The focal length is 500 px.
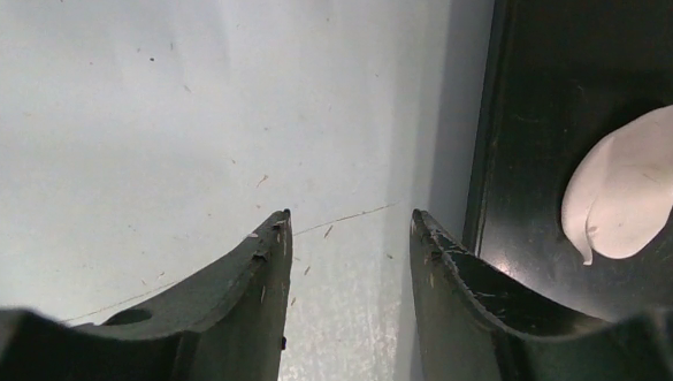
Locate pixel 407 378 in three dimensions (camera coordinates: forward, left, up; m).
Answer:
(0.263, -0.037, -0.097)

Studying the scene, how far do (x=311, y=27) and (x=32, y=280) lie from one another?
5.09 inches

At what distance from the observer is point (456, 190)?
0.224m

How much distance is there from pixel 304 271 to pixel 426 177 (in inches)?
2.59

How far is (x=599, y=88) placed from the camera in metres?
0.228

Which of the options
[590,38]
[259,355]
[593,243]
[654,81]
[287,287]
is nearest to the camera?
[259,355]

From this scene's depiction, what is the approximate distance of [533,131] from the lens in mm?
225

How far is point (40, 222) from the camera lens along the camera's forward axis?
16.7cm

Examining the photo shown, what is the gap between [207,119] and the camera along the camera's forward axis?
17.2 cm

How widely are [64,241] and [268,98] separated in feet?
0.277

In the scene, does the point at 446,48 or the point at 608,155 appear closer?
the point at 446,48

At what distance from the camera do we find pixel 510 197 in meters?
0.236

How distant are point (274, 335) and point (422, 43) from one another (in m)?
0.126

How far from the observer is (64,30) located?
0.146m

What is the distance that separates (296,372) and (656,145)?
214 mm

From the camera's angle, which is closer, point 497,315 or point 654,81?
point 497,315

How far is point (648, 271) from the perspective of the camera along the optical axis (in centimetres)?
30.3

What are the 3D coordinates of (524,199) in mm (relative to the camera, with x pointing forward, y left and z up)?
(240, -92, -4)

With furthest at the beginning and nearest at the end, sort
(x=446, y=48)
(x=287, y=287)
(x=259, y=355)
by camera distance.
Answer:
(x=446, y=48) → (x=287, y=287) → (x=259, y=355)

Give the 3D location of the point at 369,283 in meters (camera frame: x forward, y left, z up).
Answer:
(0.228, -0.015, -0.042)

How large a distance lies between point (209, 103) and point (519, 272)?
181mm

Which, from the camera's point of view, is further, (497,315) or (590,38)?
(590,38)

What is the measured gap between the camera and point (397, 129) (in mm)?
200
